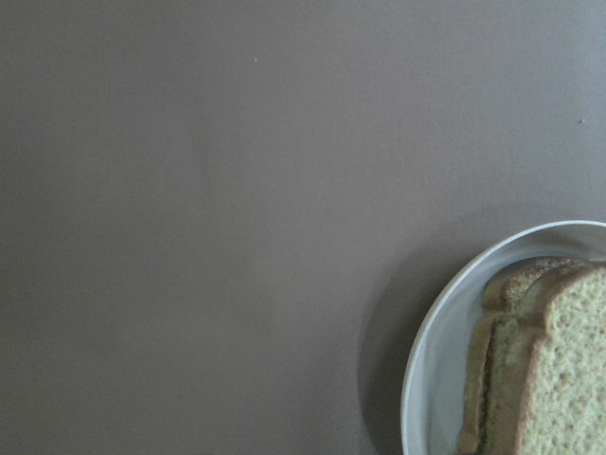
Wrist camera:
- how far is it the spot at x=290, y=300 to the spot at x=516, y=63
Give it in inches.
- Approximately 7.4 inches.
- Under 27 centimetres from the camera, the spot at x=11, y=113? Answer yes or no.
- Yes
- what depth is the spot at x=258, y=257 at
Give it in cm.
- 22.7 centimetres from the camera.
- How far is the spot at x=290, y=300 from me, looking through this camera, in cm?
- Approximately 23.1 centimetres.
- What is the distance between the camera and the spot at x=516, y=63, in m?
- Maybe 0.256 metres.
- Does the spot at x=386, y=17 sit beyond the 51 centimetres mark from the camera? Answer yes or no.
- No
